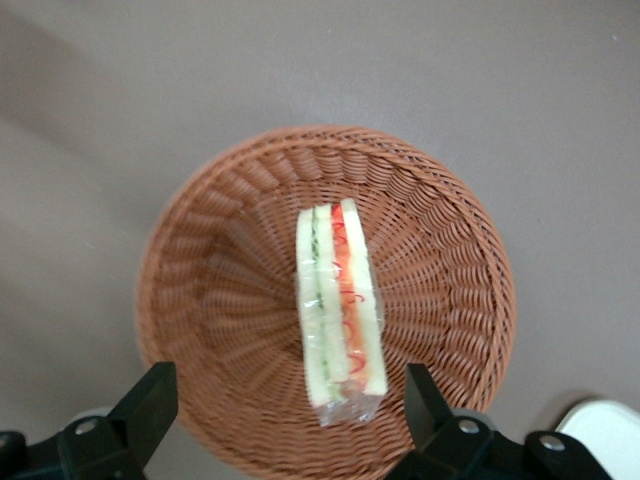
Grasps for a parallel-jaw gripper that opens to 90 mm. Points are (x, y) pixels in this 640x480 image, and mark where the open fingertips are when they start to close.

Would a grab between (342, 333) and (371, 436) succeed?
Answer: No

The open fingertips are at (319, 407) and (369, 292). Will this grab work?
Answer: No

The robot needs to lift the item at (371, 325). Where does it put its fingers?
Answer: [[282, 327], [397, 313]]

